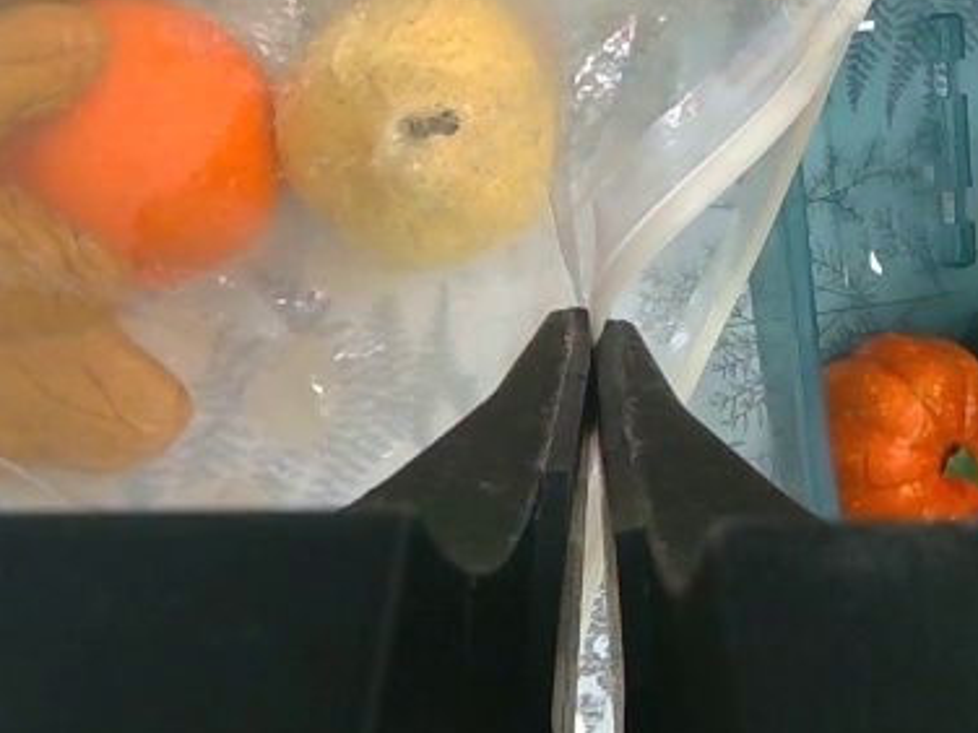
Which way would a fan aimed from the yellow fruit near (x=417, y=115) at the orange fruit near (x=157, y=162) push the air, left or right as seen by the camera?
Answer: left
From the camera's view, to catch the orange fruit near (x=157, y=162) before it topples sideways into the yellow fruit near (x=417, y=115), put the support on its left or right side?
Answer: right
